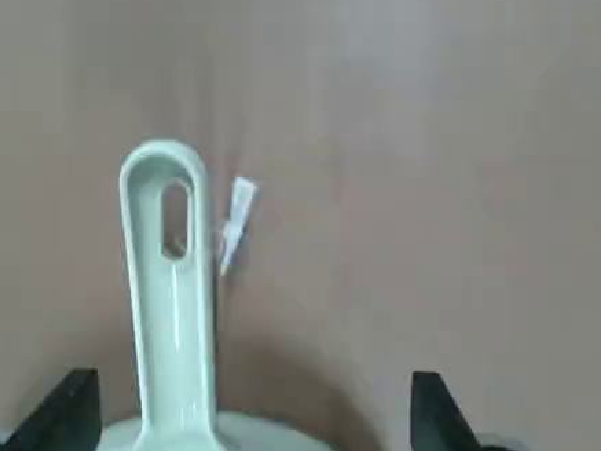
Estimate the camera's range to the point at x=151, y=398.
A: 14.2 cm
B: 24.7 cm
C: 42.7 cm
B
Let me know the depth of the small white scrap near x=237, y=219.
A: 125.4 cm
B: 76.2 cm
C: 28.2 cm
D: 46.3 cm
C
How far do you reckon the point at x=537, y=318 is from the small white scrap near x=237, y=219?
A: 16.6 cm
B: 23.4 cm
A
